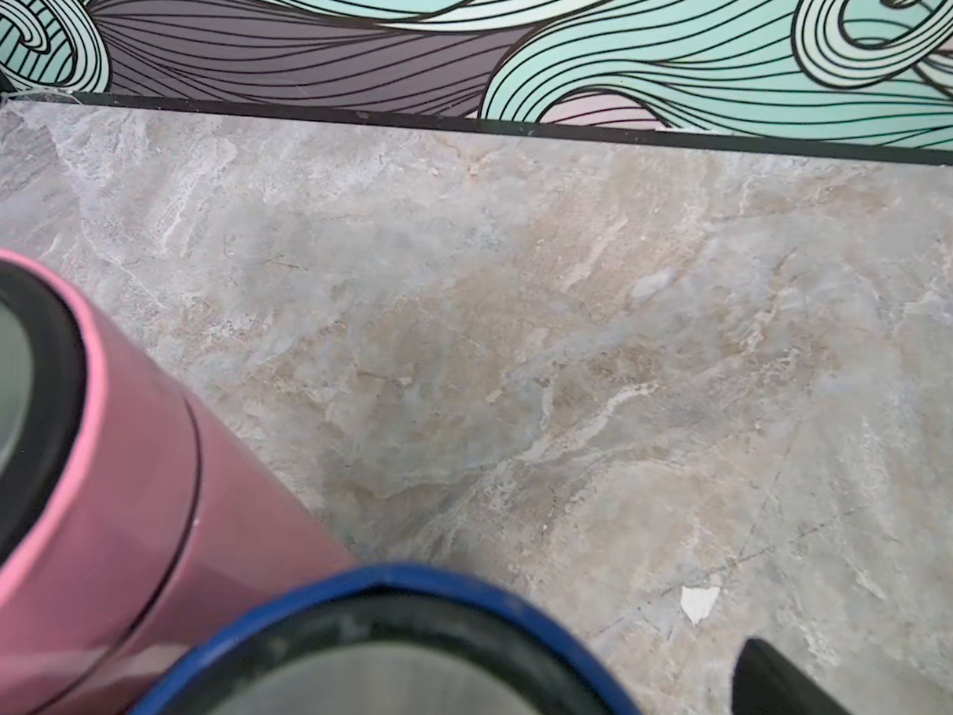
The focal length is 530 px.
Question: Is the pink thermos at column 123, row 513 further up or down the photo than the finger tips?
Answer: Up.

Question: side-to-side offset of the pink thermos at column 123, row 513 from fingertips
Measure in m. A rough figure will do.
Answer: 0.05 m to the left.

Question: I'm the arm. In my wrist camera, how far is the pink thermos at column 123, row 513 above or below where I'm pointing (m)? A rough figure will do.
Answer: 0.04 m up.

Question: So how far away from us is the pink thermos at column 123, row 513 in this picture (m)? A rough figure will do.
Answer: 0.07 m.

